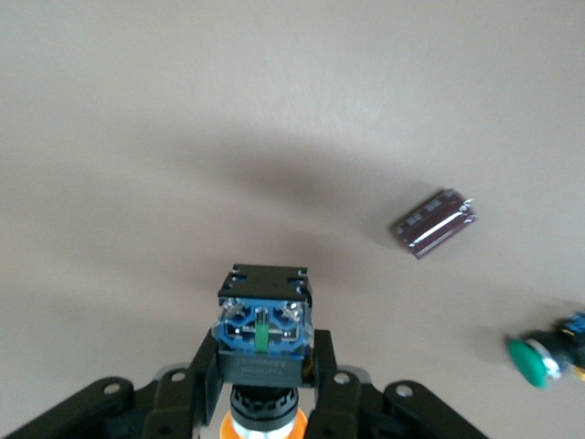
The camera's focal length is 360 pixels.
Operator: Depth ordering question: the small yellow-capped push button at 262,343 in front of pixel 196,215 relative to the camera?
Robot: yes
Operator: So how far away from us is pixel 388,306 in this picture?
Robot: 30 cm
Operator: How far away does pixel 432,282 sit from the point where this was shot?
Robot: 29 cm
